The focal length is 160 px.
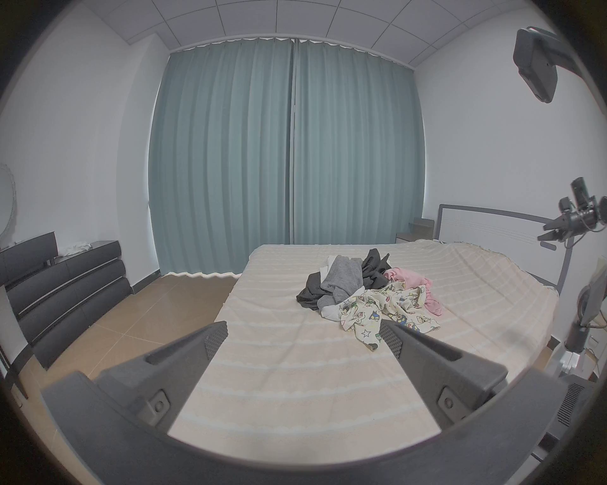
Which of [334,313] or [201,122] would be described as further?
[201,122]

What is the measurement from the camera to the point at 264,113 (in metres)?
1.340

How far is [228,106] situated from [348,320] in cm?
201.7

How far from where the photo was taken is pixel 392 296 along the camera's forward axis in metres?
0.519

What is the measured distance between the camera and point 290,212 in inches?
63.18

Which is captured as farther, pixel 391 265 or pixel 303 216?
pixel 303 216

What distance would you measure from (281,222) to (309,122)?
105.6 centimetres

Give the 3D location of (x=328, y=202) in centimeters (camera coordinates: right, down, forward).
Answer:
(25.8, -41.2, 164.6)

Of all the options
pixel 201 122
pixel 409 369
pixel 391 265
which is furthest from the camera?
pixel 201 122

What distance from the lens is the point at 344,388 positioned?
267 millimetres

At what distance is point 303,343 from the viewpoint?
40.3 cm

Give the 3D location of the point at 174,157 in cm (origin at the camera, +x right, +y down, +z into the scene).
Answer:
(-133.3, -88.2, 130.7)

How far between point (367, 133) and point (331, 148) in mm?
488

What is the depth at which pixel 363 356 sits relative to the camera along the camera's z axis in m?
0.348

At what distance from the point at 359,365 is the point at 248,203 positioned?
1551 millimetres

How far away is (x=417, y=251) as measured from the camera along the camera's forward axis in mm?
1236

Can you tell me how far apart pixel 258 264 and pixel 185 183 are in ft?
4.128

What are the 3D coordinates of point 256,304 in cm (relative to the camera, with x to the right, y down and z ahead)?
(-17.5, 23.3, 58.4)

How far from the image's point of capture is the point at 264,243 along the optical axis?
1657mm

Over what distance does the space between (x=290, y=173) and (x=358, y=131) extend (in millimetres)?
886

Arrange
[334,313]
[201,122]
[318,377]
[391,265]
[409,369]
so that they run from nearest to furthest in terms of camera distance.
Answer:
[409,369]
[318,377]
[334,313]
[391,265]
[201,122]

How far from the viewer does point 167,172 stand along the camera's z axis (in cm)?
132.8

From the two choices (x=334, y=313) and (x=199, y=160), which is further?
(x=199, y=160)
